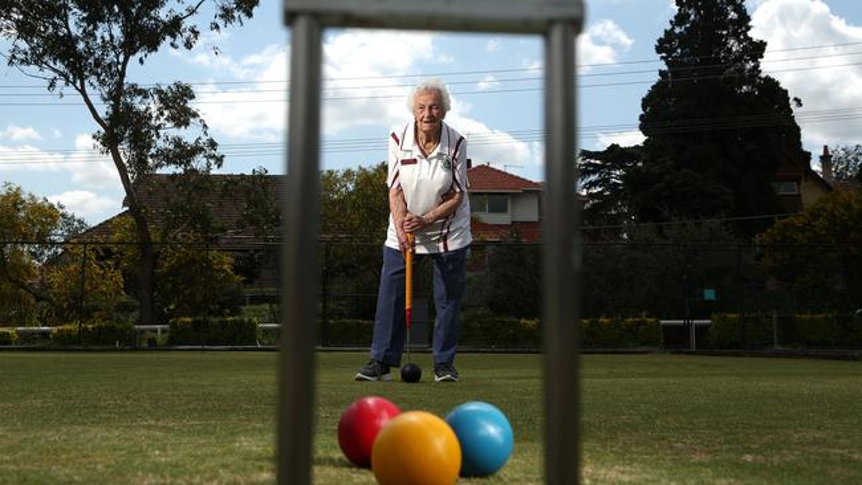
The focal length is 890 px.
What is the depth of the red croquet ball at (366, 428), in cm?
260.4
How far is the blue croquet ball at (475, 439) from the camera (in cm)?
249.2
